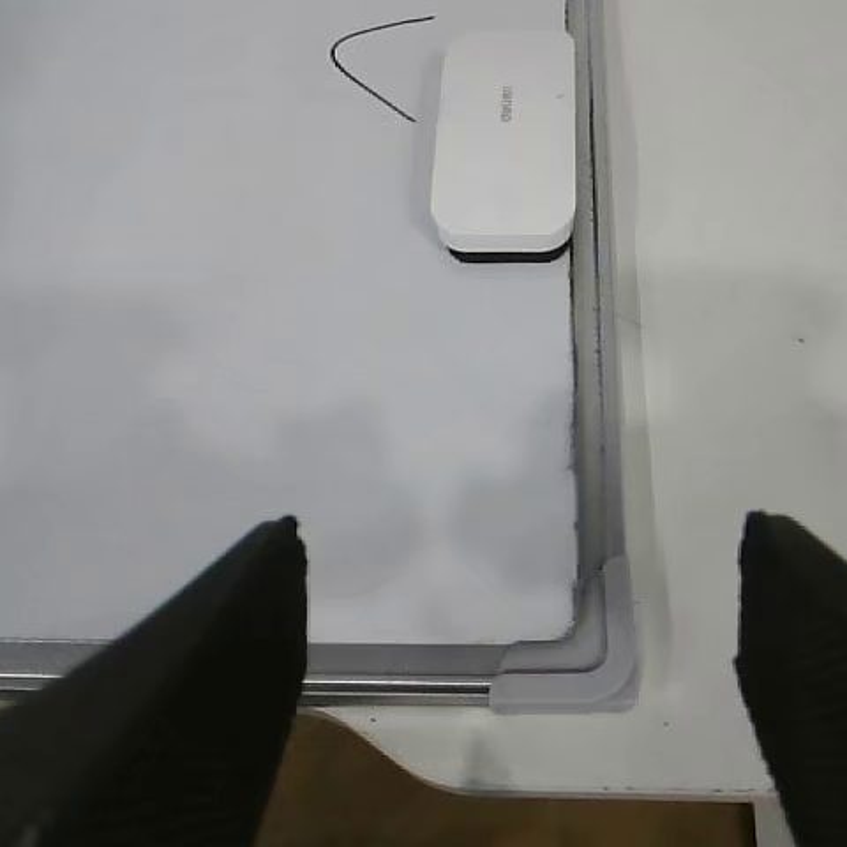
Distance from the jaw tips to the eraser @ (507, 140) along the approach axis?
Approximately 29.7 centimetres.
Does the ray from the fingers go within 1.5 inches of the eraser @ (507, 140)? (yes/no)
yes
